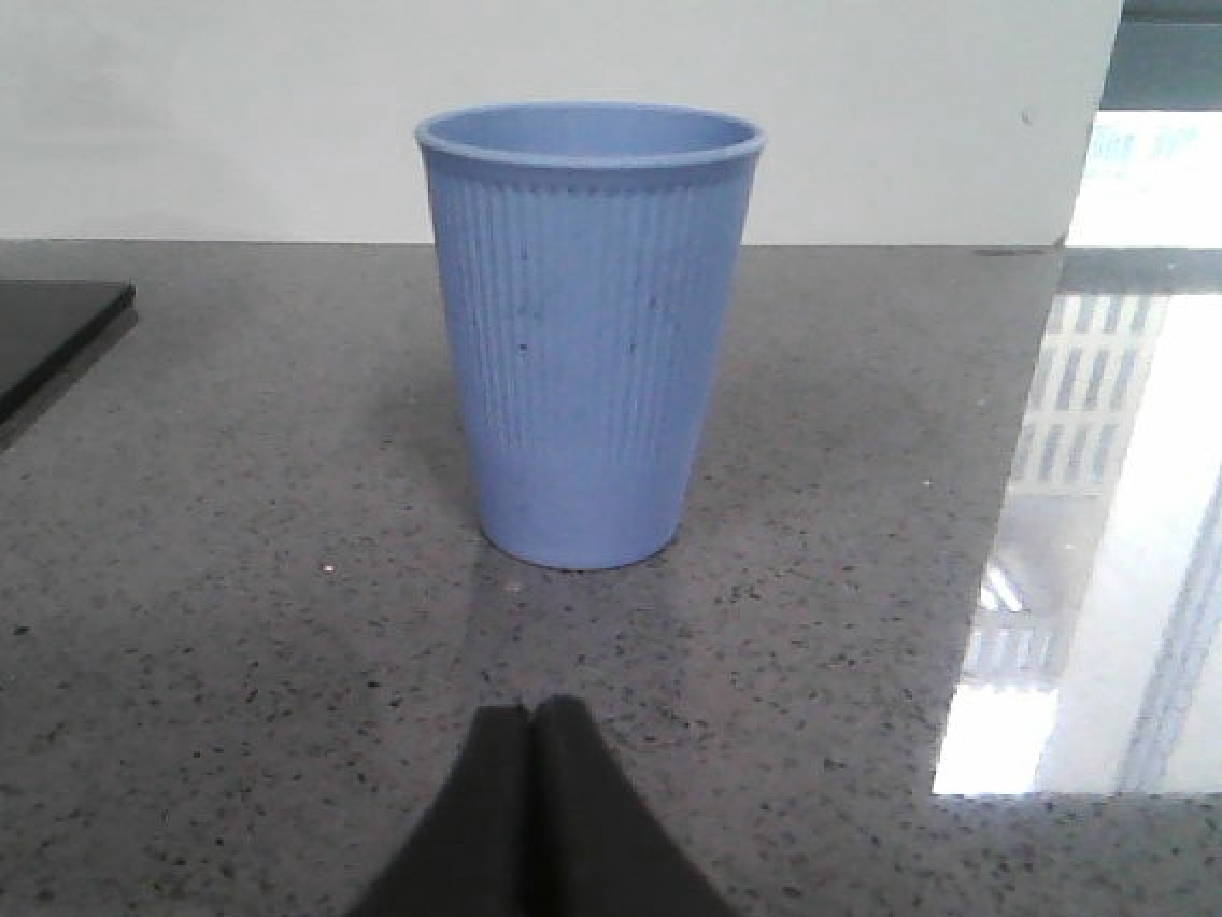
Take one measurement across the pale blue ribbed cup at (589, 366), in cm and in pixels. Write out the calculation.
True span ≈ 12.6 cm
Edge pixels: (589, 102), (589, 569)
Span in the image = 569 − 102 = 467 px
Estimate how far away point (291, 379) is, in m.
0.40
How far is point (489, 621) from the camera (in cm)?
26.0
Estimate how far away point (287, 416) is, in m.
0.37
